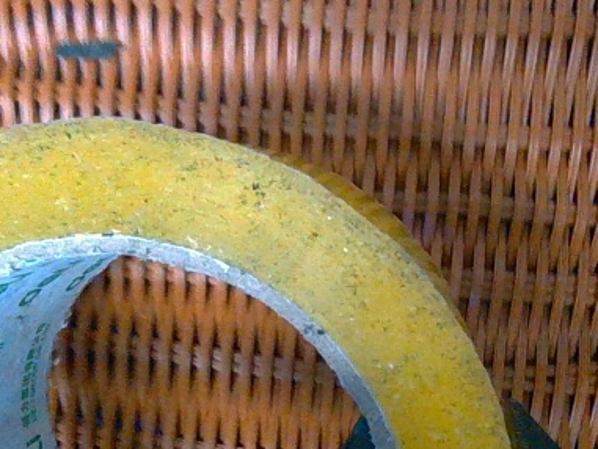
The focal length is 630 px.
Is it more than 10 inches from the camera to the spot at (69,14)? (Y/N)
N.

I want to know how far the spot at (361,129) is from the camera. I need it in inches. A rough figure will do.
6 inches.

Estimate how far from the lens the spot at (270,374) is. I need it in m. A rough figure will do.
0.15 metres.

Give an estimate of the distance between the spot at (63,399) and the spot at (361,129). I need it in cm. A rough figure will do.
10 centimetres.

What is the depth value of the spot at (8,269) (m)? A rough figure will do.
0.08 metres.

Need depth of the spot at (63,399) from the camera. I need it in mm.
159 millimetres.

